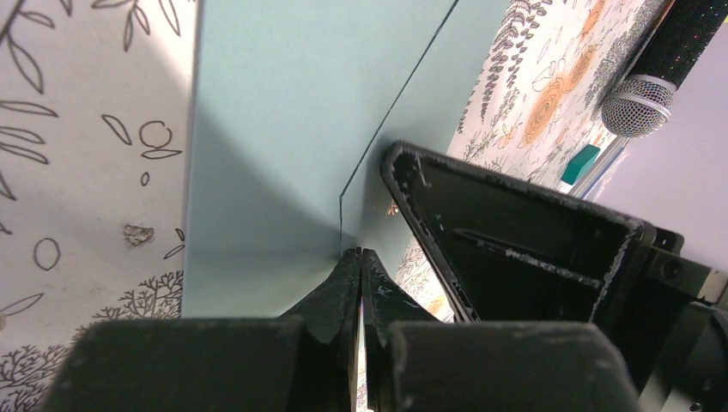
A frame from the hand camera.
How far away does the surface at (610,187) sit from the point where this was shot in m? Just the number.
Answer: 0.722
So is the surface at (8,218) further from the camera than 0.03 m, would you say?
Answer: Yes
The surface at (8,218) and the surface at (102,103): distance in m? Just the number.
Answer: 0.025
